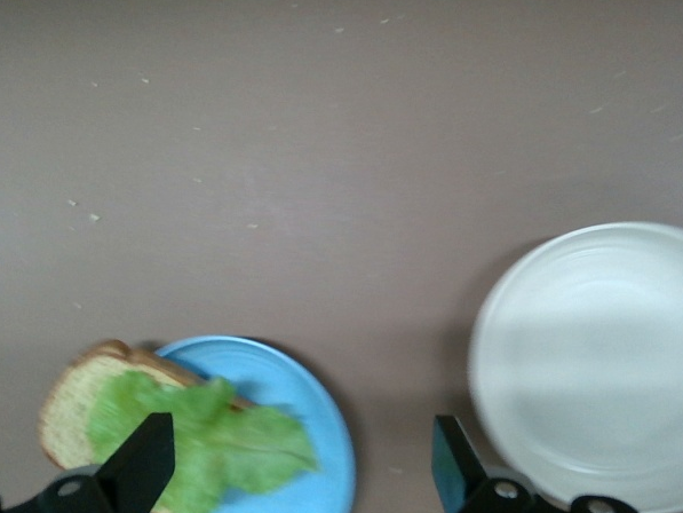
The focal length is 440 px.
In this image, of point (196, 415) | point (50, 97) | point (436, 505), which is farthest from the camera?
point (50, 97)

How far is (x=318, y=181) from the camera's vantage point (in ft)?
1.154

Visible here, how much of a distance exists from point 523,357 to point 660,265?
0.375 ft

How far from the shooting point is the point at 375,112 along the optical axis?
34.7 cm

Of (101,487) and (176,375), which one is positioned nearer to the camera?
(101,487)

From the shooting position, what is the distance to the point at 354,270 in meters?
0.346

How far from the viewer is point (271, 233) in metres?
0.355

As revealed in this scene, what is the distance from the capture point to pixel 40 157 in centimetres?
38.3

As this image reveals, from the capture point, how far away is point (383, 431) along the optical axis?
341 millimetres

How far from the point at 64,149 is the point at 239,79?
166 mm

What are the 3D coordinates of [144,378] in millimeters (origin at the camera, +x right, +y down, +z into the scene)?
(-139, 86, 307)

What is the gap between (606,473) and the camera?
30.9cm

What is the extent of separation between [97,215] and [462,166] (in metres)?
0.305

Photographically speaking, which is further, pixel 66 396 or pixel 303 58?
pixel 303 58

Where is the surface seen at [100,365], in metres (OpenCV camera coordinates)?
(-0.175, 0.079, 0.315)

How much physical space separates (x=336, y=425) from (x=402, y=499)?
80mm

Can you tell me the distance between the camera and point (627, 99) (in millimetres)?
323

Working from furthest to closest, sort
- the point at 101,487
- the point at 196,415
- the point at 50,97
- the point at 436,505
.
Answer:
the point at 50,97 → the point at 436,505 → the point at 196,415 → the point at 101,487

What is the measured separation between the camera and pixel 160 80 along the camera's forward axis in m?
0.370

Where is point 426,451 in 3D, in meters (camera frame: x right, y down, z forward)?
(0.065, 0.150, 0.336)

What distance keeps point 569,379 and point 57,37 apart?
1.648ft

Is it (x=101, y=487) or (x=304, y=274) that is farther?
(x=304, y=274)

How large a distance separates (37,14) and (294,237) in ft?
1.000
